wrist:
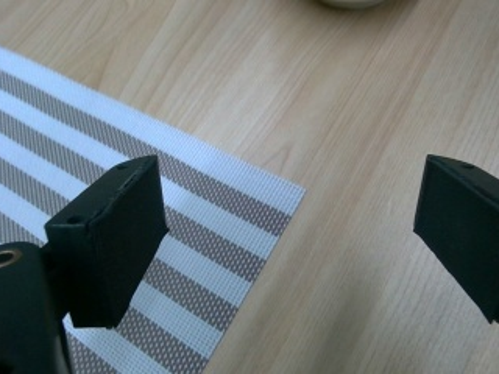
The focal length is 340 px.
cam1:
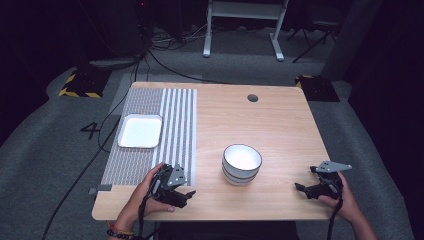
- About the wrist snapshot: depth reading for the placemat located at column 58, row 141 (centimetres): 19.7
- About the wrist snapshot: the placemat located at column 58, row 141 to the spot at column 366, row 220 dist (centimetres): 17.1
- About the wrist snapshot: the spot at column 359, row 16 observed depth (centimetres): 19.3
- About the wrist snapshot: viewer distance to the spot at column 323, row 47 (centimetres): 18.9
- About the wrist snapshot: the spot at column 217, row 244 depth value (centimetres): 15.5
